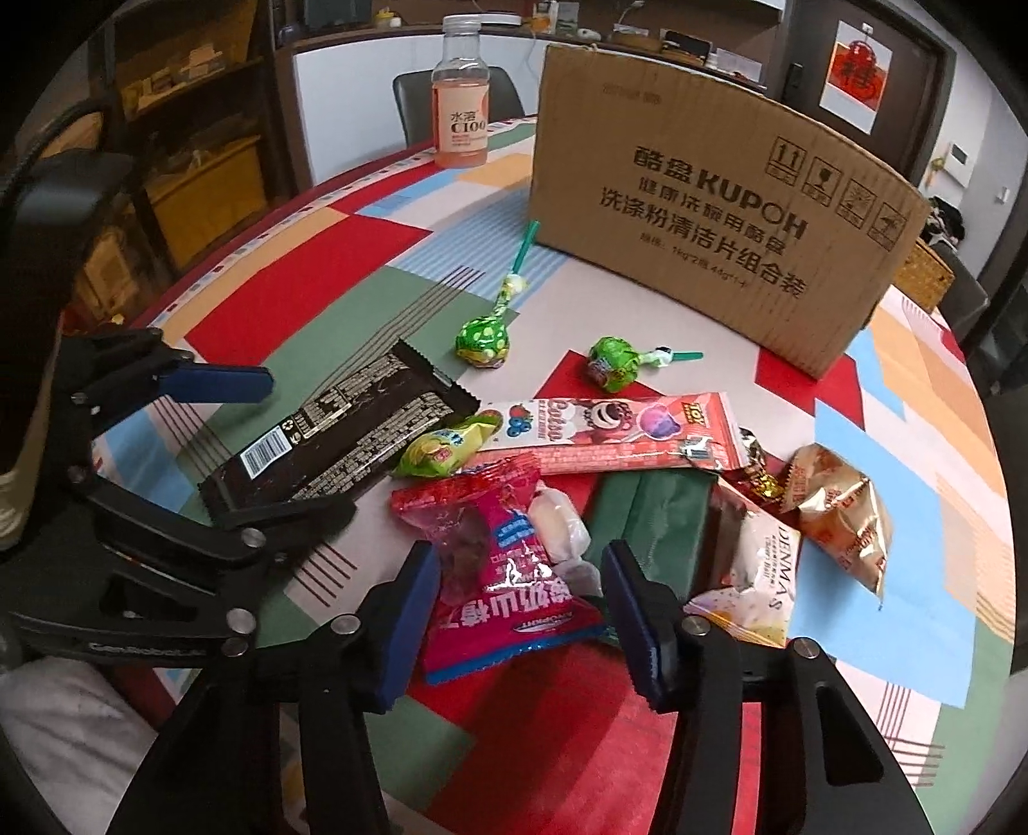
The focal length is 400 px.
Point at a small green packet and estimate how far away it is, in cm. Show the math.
Location: (443, 447)
Edges: (396, 470), (494, 433)
Apparent size = sqrt((494 - 396)^2 + (470 - 433)^2) = 105 px
Physical size ≈ 4.1 cm
Depth = focal length * physical size / apparent size = 400 * 4.1 / 105 = 15.6 cm
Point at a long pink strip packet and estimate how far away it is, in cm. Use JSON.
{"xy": [610, 434], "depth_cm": 15.3}
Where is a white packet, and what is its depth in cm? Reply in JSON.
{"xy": [755, 572], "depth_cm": 11.3}
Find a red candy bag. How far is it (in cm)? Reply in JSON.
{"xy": [498, 572], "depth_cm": 11.5}
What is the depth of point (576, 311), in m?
0.22
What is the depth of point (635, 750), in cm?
10.4
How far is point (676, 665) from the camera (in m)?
0.07
